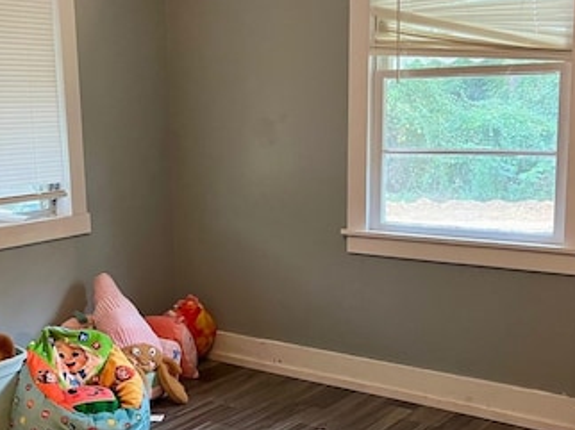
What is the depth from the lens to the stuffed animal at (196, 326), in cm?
436.7
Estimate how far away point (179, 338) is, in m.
4.16
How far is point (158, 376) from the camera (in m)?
3.83
